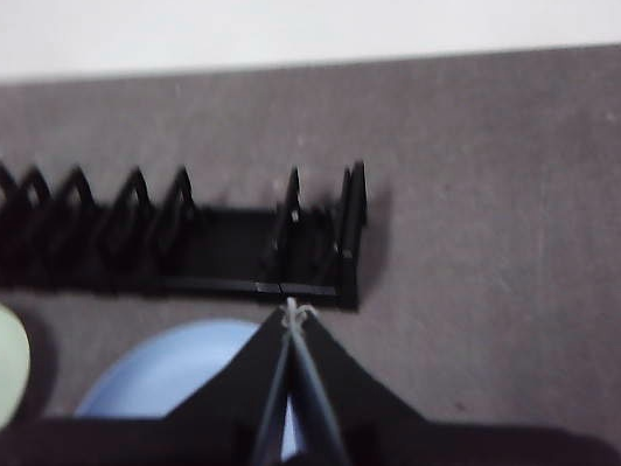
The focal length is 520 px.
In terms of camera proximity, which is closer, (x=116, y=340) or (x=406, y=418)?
(x=406, y=418)

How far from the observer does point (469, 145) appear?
598 millimetres

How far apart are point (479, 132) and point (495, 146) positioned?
0.030 m

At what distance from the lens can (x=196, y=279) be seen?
501 mm

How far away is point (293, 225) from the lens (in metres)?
0.522

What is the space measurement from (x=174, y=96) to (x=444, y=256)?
0.464 meters

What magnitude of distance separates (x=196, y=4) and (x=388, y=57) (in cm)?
28.0

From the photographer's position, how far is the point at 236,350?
45.0 cm

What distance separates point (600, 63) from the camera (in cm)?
67.4

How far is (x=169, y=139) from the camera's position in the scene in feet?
2.217

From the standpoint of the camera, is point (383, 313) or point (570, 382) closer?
point (570, 382)

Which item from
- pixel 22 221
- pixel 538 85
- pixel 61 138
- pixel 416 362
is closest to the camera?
pixel 416 362

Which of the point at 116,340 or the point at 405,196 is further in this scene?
the point at 405,196

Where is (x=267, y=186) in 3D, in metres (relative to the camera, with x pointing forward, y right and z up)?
(0.594, -0.048, 0.053)

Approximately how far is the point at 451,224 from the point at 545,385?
0.174 m

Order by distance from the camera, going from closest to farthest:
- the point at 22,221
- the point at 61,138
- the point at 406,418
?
the point at 406,418
the point at 22,221
the point at 61,138

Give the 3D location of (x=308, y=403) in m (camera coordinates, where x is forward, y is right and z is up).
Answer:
(0.100, 0.000, -0.032)

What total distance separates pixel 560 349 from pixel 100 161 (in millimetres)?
550

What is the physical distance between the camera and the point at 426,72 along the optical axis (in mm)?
712

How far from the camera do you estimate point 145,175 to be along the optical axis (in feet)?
2.065

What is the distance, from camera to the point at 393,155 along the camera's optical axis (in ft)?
1.975

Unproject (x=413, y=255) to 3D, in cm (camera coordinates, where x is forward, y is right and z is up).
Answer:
(50.0, 9.7, -2.1)

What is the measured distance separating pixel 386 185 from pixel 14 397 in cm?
40.1
